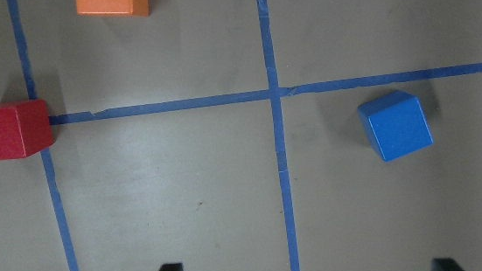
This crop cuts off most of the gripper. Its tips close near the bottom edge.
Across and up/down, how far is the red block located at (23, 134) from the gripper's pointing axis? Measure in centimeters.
left by 24.6 centimeters; up by 2.3 centimeters

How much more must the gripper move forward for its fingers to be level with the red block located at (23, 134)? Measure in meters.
0.220 meters

